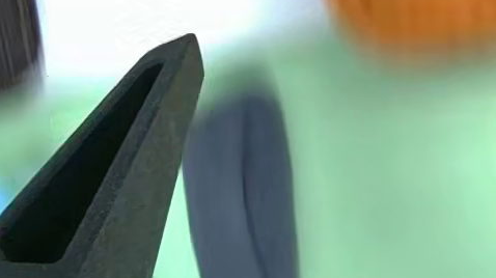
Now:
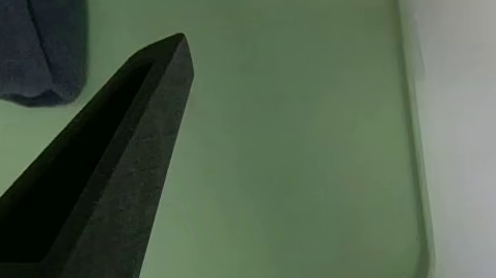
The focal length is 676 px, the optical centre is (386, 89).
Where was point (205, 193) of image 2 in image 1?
out of view
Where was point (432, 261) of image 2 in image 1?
out of view
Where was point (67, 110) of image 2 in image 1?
out of view
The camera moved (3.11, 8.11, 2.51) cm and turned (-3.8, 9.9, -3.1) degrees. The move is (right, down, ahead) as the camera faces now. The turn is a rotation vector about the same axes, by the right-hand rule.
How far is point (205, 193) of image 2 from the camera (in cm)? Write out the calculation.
Same point in image 1: out of view, so can't triangulate
Estimated depth: about 32.4 cm
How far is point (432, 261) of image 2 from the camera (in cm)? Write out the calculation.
Same point in image 1: out of view, so can't triangulate
Estimated depth: about 30.8 cm
